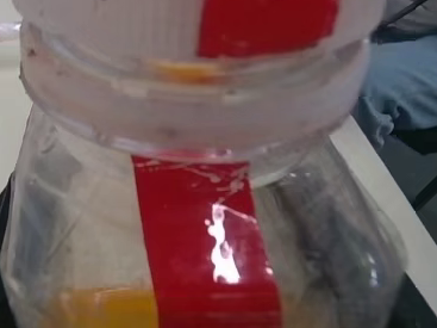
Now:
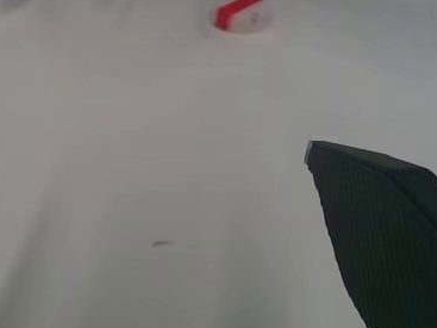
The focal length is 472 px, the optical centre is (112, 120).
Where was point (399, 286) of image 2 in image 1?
on the gripper
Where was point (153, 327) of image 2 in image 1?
out of view
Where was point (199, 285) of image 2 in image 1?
out of view
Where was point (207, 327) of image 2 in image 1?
out of view
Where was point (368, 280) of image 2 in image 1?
on the gripper
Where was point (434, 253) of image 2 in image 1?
on the gripper
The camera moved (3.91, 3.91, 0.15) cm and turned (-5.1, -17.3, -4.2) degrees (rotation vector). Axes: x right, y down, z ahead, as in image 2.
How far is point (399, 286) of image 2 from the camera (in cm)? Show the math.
In image 1: it moves with the camera, so can't triangulate
Depth ≈ 7.1 cm
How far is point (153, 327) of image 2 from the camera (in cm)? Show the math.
In image 1: out of view, so can't triangulate
Depth ≈ 16.4 cm
